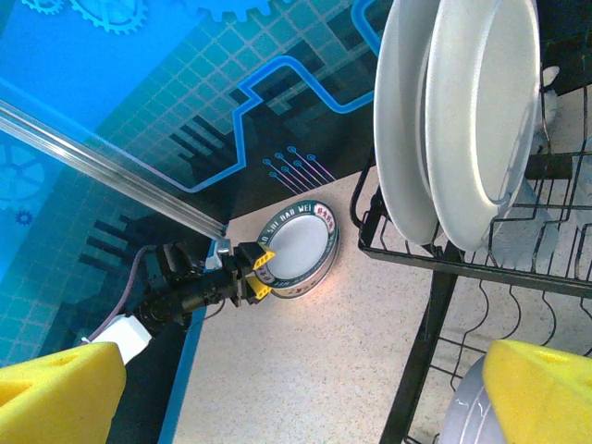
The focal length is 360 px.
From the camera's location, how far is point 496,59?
0.696 feet

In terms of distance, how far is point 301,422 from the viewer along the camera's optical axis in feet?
1.899

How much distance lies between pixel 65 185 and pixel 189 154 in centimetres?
28.5

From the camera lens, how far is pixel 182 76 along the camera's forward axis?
60.8 cm

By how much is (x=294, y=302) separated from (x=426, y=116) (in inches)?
22.51

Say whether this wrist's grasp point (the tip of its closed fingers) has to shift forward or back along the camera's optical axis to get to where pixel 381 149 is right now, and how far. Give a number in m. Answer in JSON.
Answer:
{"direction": "forward", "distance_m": 0.117}

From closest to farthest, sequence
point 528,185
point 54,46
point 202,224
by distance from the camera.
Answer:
1. point 528,185
2. point 54,46
3. point 202,224

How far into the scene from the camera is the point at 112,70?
0.619m

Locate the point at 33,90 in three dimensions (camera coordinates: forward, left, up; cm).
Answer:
(68.4, 50.3, 25.9)

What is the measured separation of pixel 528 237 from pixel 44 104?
0.862m

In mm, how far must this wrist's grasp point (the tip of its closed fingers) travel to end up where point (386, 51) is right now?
175

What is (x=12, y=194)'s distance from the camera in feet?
2.361

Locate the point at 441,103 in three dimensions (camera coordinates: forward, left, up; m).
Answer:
(0.181, -0.072, 0.062)

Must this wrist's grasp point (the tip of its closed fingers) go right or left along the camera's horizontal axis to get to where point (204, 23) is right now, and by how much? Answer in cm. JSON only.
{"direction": "left", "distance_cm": 13.5}

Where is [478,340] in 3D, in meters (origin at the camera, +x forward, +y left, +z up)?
(0.452, -0.228, -0.145)

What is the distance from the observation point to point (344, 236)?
69.9 cm

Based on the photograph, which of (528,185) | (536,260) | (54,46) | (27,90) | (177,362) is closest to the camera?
(528,185)

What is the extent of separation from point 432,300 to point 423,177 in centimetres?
25.8

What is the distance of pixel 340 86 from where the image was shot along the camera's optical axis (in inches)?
22.81

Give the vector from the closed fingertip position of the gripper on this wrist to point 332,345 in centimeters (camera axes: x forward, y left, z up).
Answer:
(51.3, -5.7, -16.6)

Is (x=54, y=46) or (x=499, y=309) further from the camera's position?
(x=54, y=46)

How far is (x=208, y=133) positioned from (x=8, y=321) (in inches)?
20.39

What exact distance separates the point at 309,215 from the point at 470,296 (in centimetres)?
37.2

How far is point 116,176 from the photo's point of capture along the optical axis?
2.830ft

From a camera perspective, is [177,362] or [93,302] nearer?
[93,302]

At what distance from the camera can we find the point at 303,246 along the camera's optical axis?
0.742 m

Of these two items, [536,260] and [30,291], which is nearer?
[536,260]
